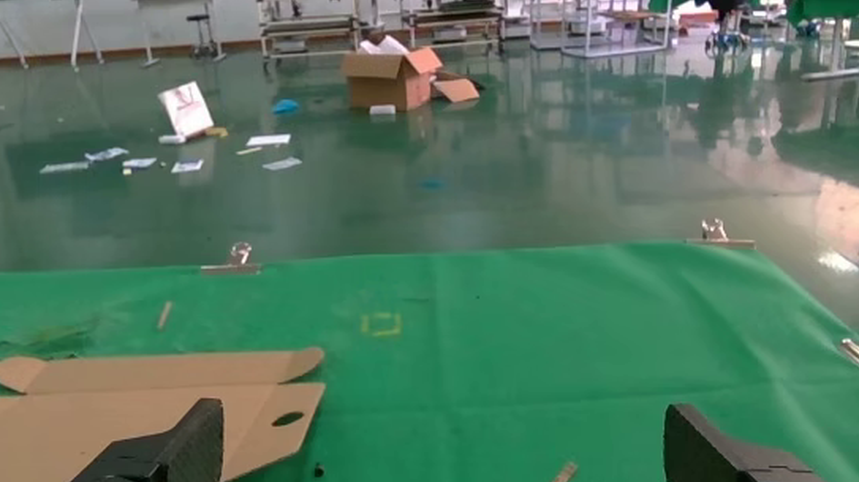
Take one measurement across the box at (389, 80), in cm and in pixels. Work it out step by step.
Real size ≈ 56.0 cm
Opposite edges: (349, 83), (430, 78)
Size in the image = √((430 − 349)² + (83 − 78)²) = 81 px
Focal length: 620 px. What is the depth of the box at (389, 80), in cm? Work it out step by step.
Distance = focal length × real size ÷ size in the image = 620 × 56.0 ÷ 81 = 428.6 cm
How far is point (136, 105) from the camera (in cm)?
506.6
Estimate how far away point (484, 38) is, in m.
6.967
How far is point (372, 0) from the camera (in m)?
6.639
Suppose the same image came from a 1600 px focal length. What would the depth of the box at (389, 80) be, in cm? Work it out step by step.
Distance = focal length × real size ÷ size in the image = 1600 × 56.0 ÷ 81 = 1106.2 cm
